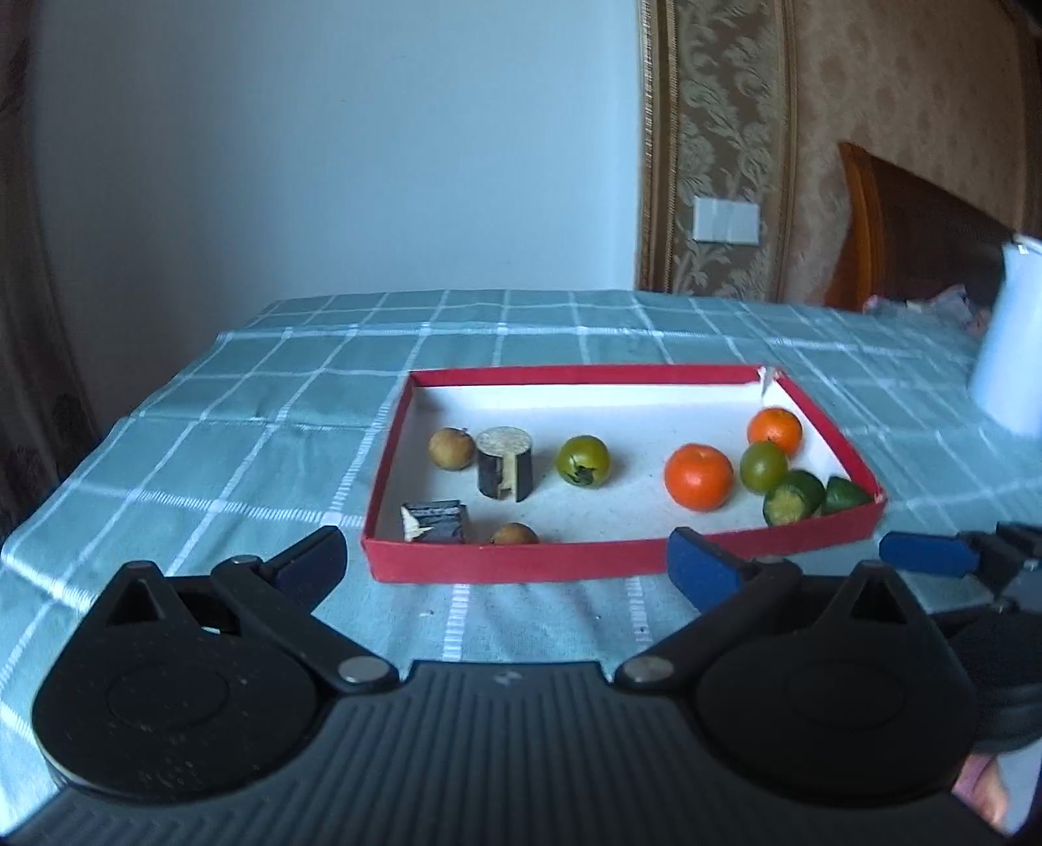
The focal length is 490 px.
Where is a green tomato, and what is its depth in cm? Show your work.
Pixel: (584, 462)
Endpoints: (559, 452), (609, 469)
Size in the image = √((609 - 559)² + (469 - 452)²) = 53 px
Physical size ≈ 3.3 cm
Distance = focal length · physical size / size in the image = 490 · 3.3 / 53 = 30.5 cm
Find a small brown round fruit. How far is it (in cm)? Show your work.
Pixel: (450, 448)
Endpoints: (450, 427), (450, 470)
Size in the image = 470 - 427 = 43 px
Physical size ≈ 2.8 cm
Distance = focal length · physical size / size in the image = 490 · 2.8 / 43 = 31.9 cm
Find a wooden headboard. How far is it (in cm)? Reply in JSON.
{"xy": [910, 262], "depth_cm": 97.6}
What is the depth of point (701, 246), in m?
0.896
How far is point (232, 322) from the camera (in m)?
0.841
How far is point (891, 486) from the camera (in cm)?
29.2
